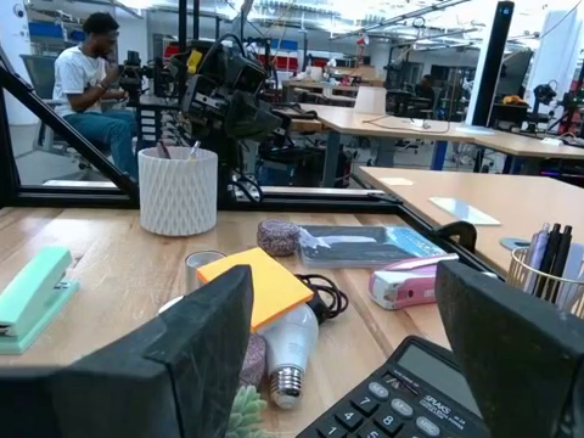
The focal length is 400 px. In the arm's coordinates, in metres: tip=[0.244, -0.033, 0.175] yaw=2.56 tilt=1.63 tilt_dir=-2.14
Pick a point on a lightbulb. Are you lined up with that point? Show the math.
Lightbulb: at (290, 351)
Spot straight below the gripper: below the image
Offset right in the image ≈ -0.008 m
Offset up in the image ≈ 0.173 m
Image right, in the arm's axes = (cos(yaw), sin(yaw)) = (cos(2.56), sin(2.56)) = (-0.836, 0.549)
Image up, in the arm's axes = (-sin(yaw), cos(yaw)) = (-0.549, -0.836)
Move = offset right × image right + offset up × image up = -0.008 × (-0.836, 0.549) + 0.173 × (-0.549, -0.836) = (-0.088, -0.149) m
Target = tip + move = (0.244, -0.033) + (-0.088, -0.149) = (0.156, -0.182) m
Distance to move = √((-0.088)² + (-0.149)²) = 0.173 m
Lined up (within 0.02 m)? 0.173 ≥ 0.02, so no
